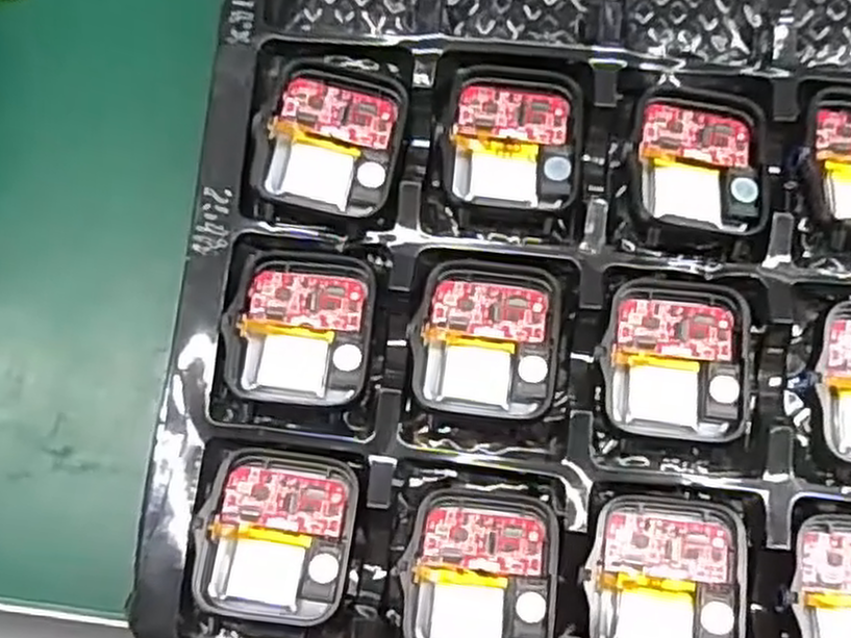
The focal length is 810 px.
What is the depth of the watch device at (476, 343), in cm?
21.4
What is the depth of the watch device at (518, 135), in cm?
22.2
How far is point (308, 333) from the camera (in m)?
0.211
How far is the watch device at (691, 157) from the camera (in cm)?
21.8
